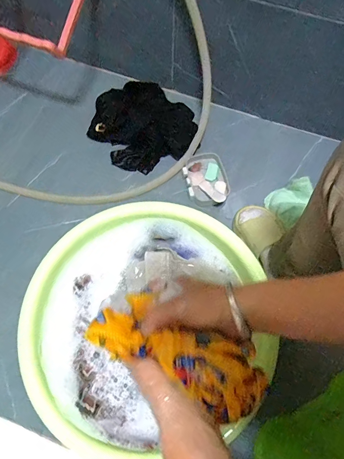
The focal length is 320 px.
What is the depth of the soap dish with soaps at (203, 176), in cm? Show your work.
Opposite edges: (206, 153), (206, 205)
Real size ≈ 12.3 cm
Size in the image = 205 − 153 = 52 px
Distance = focal length × real size / size in the image = 320 × 12.3 / 52 = 75.7 cm
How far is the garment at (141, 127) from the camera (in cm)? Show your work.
Opposite edges: (97, 97), (180, 158)
Real size ≈ 25.4 cm
Size in the image = √((180 − 97)² + (158 − 97)²) = 103 px
Distance = focal length × real size / size in the image = 320 × 25.4 / 103 = 78.9 cm
